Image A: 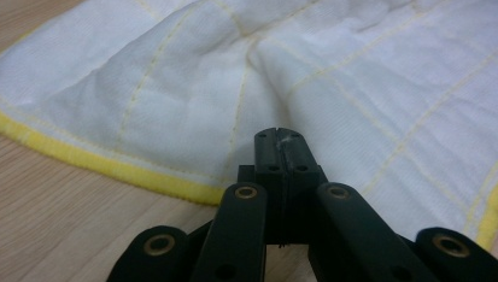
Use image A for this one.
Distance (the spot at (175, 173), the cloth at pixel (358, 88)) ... 9.1 cm
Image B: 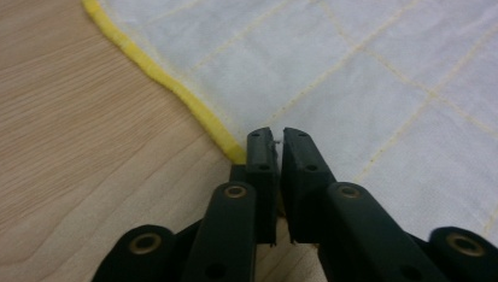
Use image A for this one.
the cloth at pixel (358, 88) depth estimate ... 12.3 cm
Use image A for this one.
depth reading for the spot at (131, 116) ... 10.1 cm
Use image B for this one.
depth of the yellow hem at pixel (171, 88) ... 13.3 cm
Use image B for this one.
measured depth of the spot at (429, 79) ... 13.6 cm
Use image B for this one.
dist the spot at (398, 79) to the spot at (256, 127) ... 8.1 cm
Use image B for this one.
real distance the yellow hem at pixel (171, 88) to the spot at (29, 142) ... 6.9 cm
